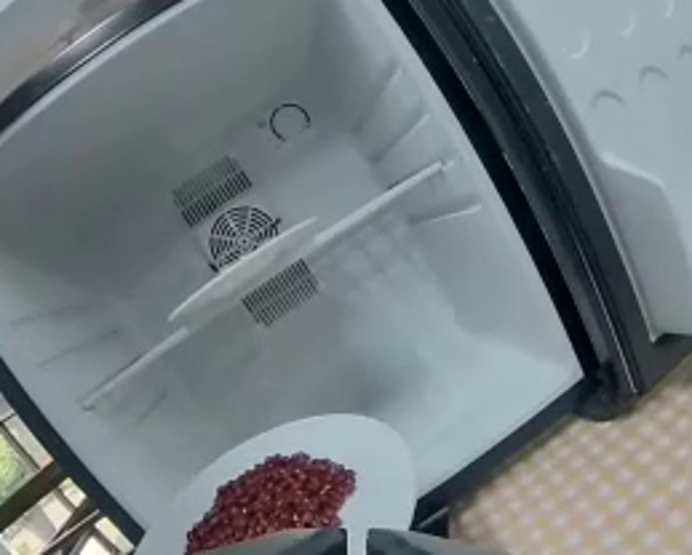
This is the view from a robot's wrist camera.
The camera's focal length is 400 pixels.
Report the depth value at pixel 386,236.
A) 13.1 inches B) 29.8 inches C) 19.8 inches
C) 19.8 inches
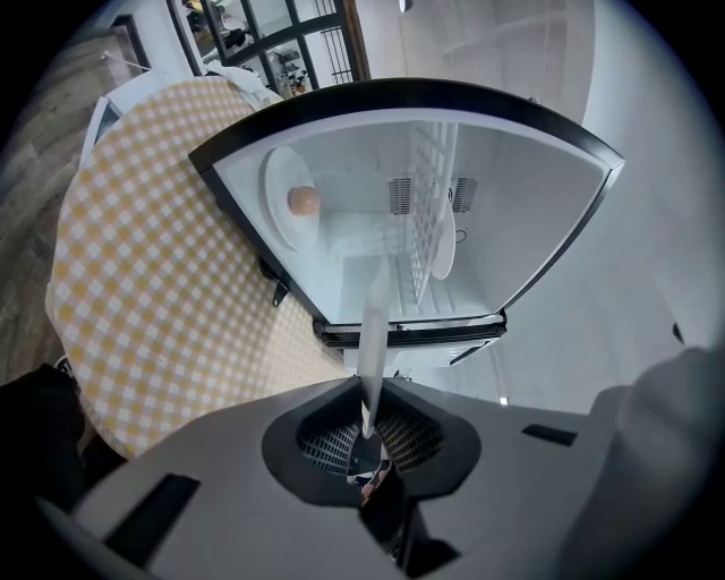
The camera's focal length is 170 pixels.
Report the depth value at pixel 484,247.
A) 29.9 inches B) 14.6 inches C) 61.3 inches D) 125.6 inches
B) 14.6 inches
